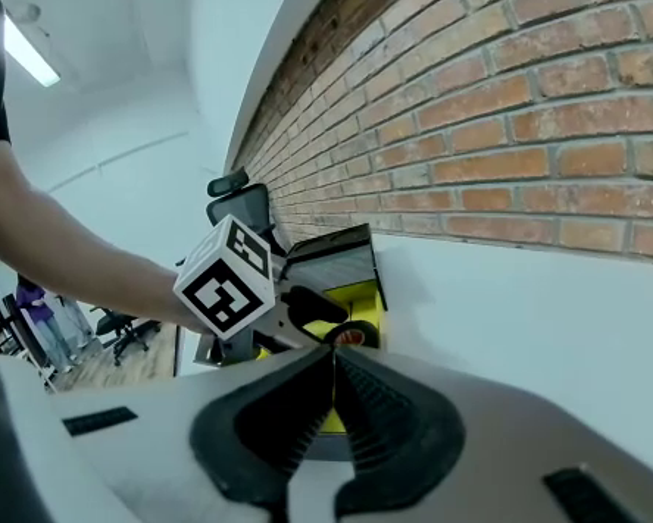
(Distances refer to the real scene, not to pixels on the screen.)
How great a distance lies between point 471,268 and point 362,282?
20.2cm

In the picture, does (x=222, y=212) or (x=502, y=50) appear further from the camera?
(x=222, y=212)

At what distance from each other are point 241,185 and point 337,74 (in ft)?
3.83

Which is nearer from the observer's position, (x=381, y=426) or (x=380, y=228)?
(x=381, y=426)

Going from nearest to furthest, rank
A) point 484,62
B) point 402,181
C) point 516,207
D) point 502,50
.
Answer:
1. point 502,50
2. point 484,62
3. point 516,207
4. point 402,181

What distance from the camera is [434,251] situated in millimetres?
452

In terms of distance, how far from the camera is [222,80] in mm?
924

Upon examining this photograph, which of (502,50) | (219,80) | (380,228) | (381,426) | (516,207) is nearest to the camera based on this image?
(381,426)

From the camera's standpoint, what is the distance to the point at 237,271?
0.17 m

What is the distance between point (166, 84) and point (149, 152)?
0.89 meters

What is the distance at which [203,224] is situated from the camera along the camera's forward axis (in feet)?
8.29

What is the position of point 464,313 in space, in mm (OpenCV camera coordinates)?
(183, 75, 269)

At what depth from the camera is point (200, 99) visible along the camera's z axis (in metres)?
1.75

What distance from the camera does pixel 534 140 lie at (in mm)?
227

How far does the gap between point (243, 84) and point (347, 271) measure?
0.90 meters

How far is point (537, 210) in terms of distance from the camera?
0.900ft

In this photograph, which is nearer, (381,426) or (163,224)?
(381,426)

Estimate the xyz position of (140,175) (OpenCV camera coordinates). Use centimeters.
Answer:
(-220.5, -93.1, 206.6)

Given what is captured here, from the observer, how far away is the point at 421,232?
0.53 metres

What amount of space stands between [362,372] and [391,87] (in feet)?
1.76

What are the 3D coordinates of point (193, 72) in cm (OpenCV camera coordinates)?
(-143.3, -190.1, 162.9)

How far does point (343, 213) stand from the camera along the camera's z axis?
81.4 cm

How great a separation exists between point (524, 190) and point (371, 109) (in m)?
0.39
